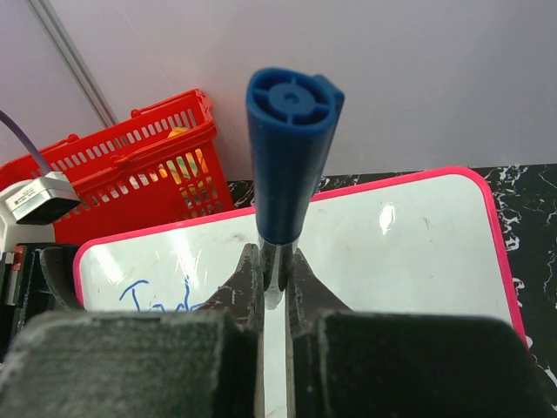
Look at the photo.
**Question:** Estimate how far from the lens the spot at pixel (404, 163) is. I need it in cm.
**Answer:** I'd say 67.8 cm.

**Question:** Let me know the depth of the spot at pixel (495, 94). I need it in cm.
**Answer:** It's roughly 54.3 cm from the lens.

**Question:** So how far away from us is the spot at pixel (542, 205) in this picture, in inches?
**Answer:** Estimated at 19.8 in.

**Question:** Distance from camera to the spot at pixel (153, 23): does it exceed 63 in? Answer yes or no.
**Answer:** no

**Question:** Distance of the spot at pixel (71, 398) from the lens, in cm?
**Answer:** Depth: 2.9 cm.

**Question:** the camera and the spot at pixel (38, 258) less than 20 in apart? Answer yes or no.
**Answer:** yes

